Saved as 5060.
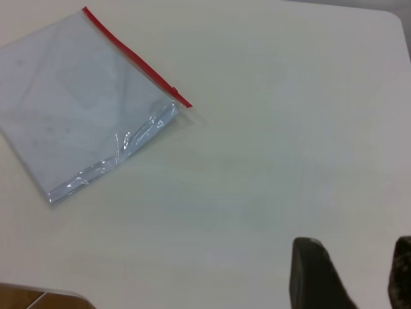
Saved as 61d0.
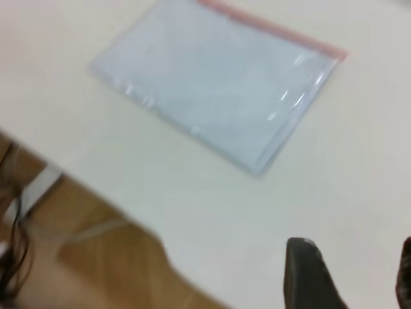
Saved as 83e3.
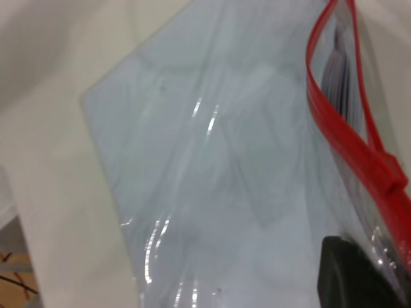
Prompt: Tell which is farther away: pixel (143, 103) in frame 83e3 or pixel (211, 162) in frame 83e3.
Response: Pixel (143, 103) in frame 83e3 is the farther one.

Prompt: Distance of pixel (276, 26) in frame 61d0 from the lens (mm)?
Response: Pixel (276, 26) in frame 61d0 sits about 650 mm away.

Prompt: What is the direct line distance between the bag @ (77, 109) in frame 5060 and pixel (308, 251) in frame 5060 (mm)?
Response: roughly 526 mm

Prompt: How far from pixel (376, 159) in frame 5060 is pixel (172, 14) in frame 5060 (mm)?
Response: Roughly 417 mm in a straight line.

